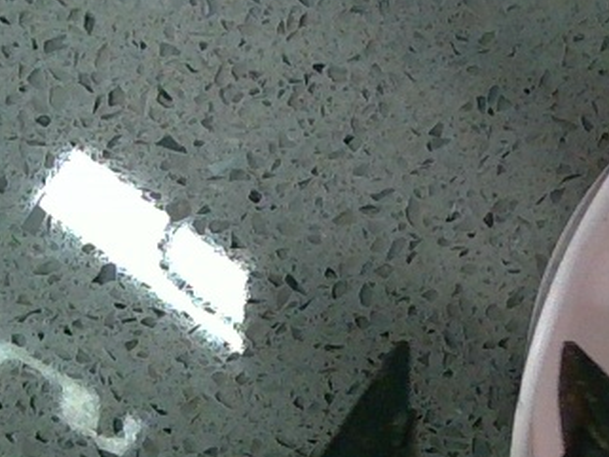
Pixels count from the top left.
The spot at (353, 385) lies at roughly 0.12 m from the camera.
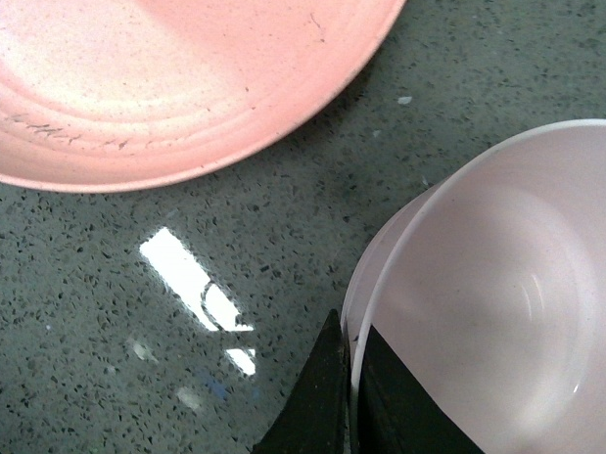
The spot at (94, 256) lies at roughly 0.15 m from the camera.
